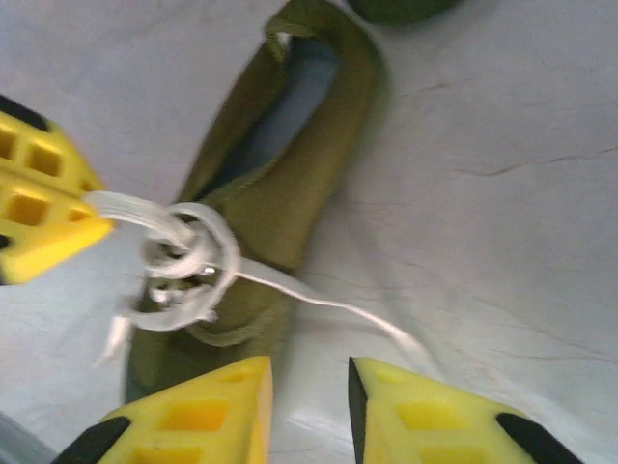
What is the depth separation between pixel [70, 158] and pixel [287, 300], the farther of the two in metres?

0.04

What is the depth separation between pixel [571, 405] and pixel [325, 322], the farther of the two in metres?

0.06

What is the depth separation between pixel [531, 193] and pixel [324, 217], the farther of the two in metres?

0.05

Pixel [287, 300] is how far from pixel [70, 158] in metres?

0.10

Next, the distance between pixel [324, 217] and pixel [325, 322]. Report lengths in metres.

0.06

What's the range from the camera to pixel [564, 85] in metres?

0.17

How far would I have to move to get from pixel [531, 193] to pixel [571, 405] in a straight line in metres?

0.09

